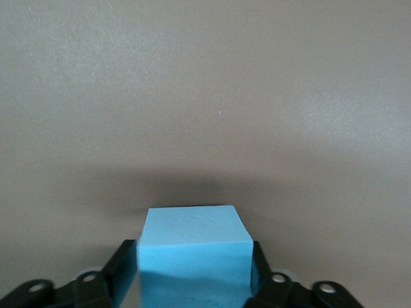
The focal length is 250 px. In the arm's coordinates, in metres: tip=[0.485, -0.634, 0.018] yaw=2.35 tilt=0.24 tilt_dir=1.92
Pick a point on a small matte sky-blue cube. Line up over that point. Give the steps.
Small matte sky-blue cube: at (194, 253)
Where the gripper would land: (191, 251)
Error right in the picture ~ -0.003 m
Error up in the picture ~ 0.020 m
Picture right, in the arm's axes = (cos(yaw), sin(yaw)) = (cos(2.35), sin(2.35)) = (-0.703, 0.711)
Picture up, in the arm's axes = (-sin(yaw), cos(yaw)) = (-0.711, -0.703)
Move = error right * picture right + error up * picture up = -0.003 * (-0.703, 0.711) + 0.020 * (-0.711, -0.703) = (-0.012, -0.016) m
New position = tip + move = (0.485, -0.634) + (-0.012, -0.016) = (0.473, -0.650) m
Length of the move = sqrt((-0.012)**2 + (-0.016)**2) = 0.02000 m
Already lined up (within 0.02 m)? 0.02000 >= 0.02, so no
